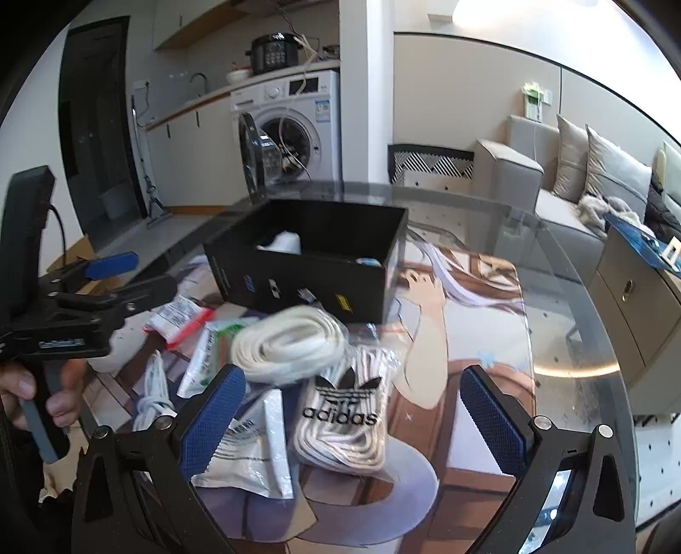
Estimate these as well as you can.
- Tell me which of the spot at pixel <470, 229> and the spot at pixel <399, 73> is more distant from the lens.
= spot at pixel <399, 73>
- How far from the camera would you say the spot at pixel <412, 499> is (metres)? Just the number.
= 0.118
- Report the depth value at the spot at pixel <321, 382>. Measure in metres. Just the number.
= 0.167
